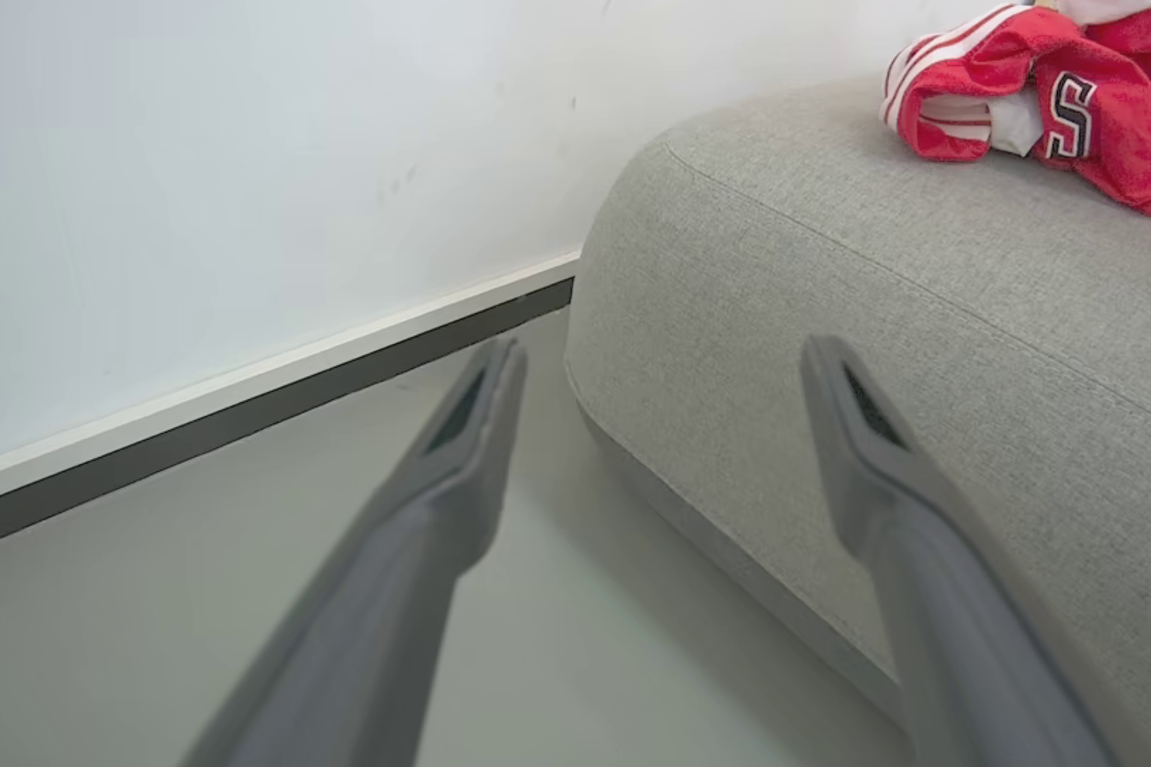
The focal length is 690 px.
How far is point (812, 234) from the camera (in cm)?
39.4
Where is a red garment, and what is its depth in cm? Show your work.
Pixel: (1110, 137)
Opposite edges: (1042, 160), (1076, 25)
Apparent size = √((1076 − 1042)² + (160 − 25)²) = 139 px
Actual size ≈ 7.8 cm
Distance = focal length × actual size / apparent size = 690 × 7.8 / 139 = 38.7 cm
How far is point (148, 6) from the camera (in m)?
0.404
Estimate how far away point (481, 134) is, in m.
0.630
